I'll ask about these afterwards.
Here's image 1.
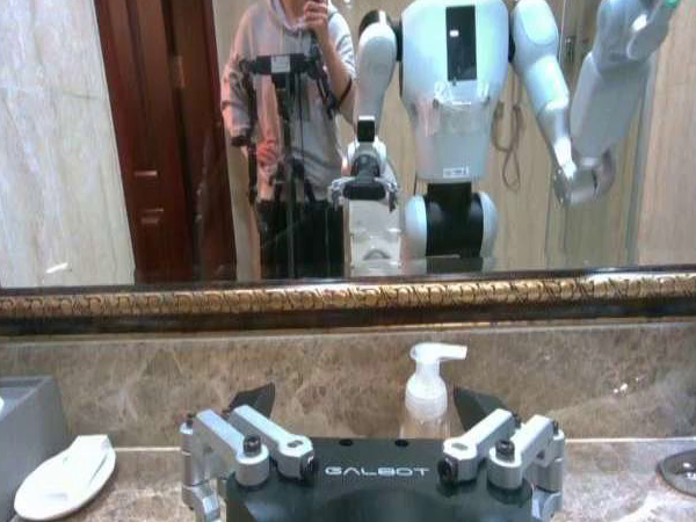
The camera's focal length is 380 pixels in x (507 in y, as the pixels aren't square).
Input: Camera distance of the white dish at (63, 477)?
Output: 43.4 cm
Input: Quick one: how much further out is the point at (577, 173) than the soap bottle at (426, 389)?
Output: 46.4 cm
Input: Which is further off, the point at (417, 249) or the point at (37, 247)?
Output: The point at (417, 249)
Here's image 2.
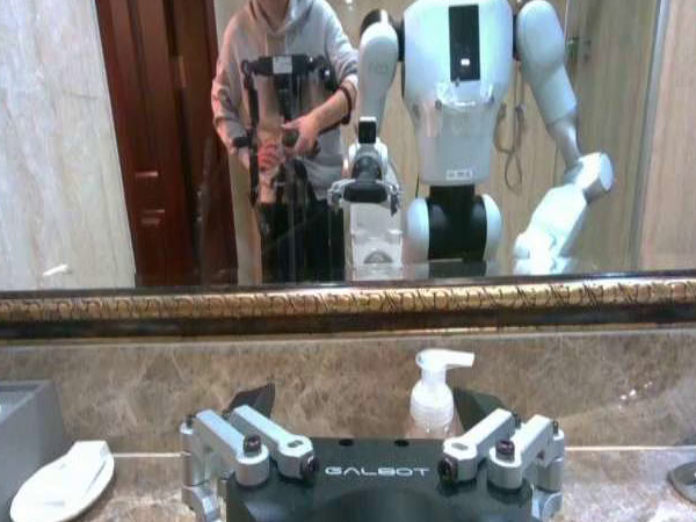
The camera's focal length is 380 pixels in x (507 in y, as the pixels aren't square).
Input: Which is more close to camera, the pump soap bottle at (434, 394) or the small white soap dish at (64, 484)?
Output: The pump soap bottle
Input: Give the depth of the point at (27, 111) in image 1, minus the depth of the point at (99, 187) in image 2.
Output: -16.6 cm
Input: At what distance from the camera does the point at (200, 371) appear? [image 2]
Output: 46.6 cm
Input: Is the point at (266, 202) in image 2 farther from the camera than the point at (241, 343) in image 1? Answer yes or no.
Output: Yes
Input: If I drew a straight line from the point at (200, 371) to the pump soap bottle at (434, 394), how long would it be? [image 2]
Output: 29.0 cm
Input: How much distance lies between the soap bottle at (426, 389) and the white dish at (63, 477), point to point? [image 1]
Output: 42.8 cm
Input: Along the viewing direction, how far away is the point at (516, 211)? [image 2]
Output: 233.2 cm
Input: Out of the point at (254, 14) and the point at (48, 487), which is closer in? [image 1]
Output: The point at (48, 487)
